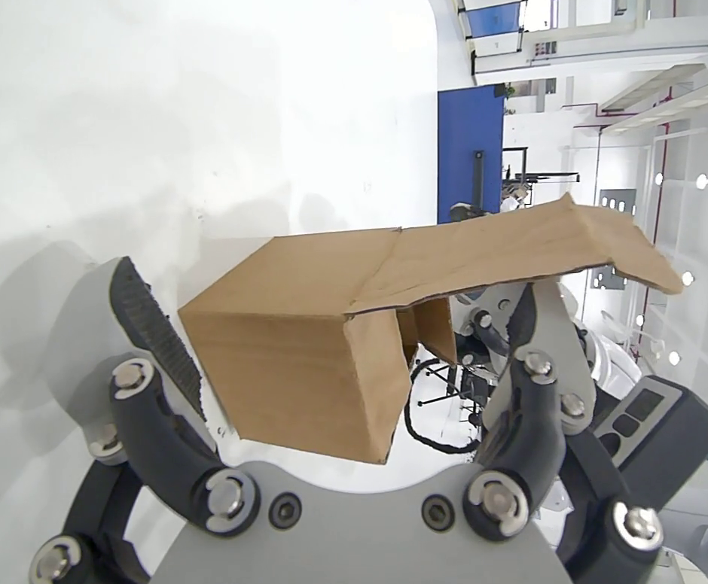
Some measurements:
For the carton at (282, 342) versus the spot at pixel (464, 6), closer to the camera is the carton at (282, 342).
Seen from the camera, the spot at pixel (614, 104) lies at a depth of 5.75 m.
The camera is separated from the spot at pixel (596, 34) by 4.30 m.
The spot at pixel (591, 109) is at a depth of 5.85 m.
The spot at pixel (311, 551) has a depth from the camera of 0.06 m.
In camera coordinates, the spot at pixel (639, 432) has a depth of 0.17 m.
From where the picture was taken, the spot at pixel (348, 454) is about 0.17 m away.
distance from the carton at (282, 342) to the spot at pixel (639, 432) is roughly 0.18 m
